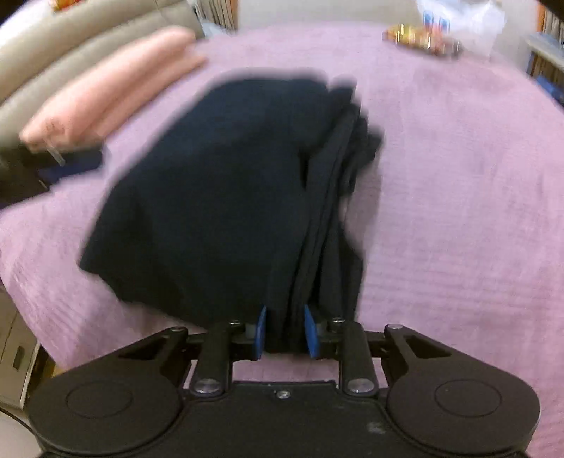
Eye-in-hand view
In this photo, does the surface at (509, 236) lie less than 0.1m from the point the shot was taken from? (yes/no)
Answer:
No.
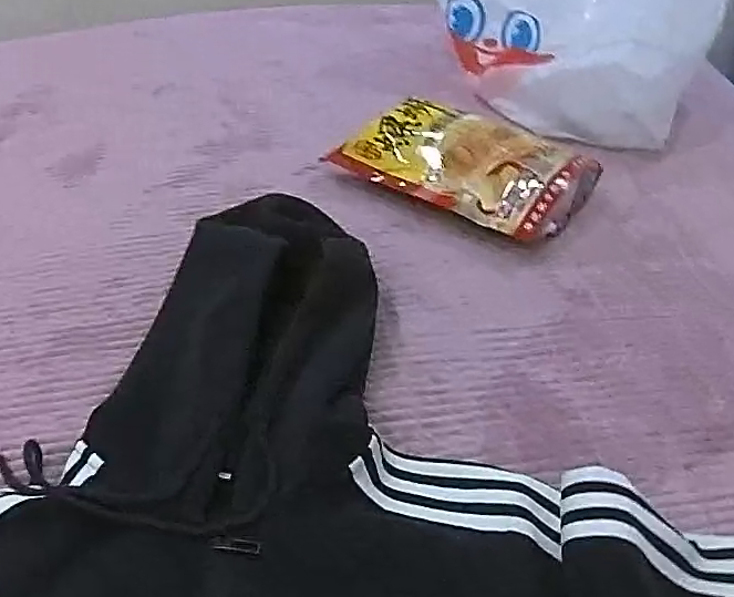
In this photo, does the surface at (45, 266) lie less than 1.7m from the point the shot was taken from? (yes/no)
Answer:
Yes.
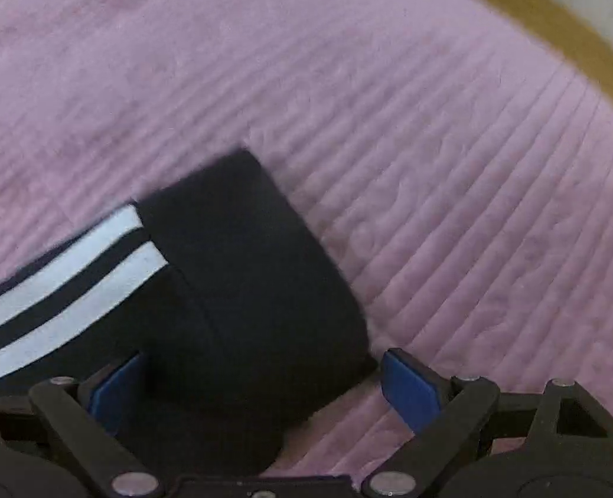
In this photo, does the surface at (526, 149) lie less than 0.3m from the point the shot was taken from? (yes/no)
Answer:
Yes.
